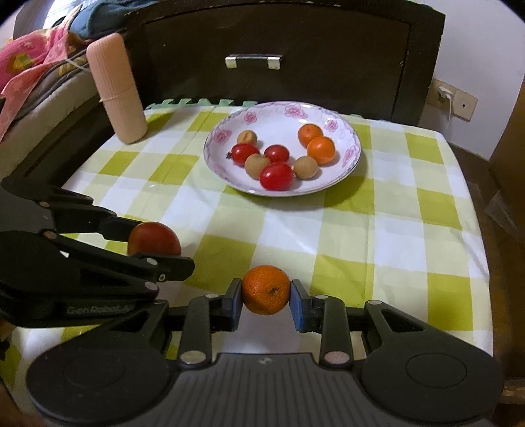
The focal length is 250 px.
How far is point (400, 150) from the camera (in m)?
0.29
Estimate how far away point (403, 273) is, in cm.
20.0
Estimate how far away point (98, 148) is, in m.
0.36
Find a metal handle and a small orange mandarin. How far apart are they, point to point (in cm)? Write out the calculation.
Metal handle: at (274, 63), depth ≈ 30.9 cm
Small orange mandarin: at (266, 290), depth ≈ 13.3 cm
Offset across the image ≈ 28.4 cm
Depth offset = 30.9 - 13.3 = 17.6 cm
Straight-line distance = √(offset across the image² + depth offset²) = √(28.4² + 17.6²) = 33.4 cm
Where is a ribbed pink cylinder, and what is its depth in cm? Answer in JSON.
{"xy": [118, 89], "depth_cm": 26.9}
